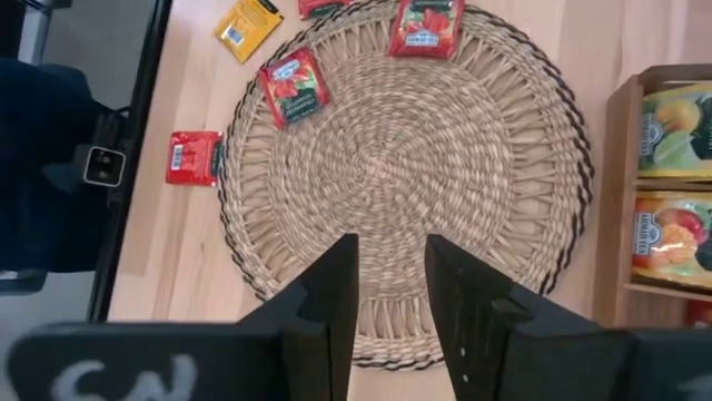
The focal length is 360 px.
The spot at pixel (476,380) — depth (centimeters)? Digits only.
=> 7.3
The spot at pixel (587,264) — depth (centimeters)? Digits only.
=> 30.5
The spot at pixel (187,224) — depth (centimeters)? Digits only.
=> 42.4
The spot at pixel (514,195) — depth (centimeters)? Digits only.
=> 32.6
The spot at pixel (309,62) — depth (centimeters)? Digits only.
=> 39.2
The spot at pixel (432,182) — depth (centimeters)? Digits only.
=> 34.6
